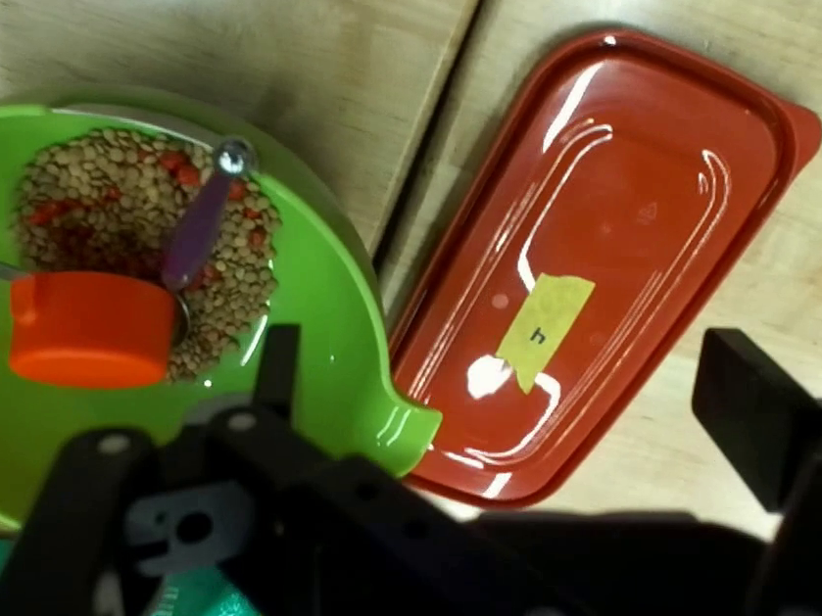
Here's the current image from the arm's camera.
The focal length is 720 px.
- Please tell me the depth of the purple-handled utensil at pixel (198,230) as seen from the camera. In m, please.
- Somewhere near 0.251 m.
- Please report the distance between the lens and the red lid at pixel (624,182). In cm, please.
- Depth: 29.3 cm.
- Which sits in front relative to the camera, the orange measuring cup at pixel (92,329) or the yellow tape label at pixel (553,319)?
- Should be the orange measuring cup.
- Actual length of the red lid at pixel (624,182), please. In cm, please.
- Probably 20.8 cm.
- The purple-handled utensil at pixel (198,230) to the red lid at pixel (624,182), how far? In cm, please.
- About 17.0 cm.
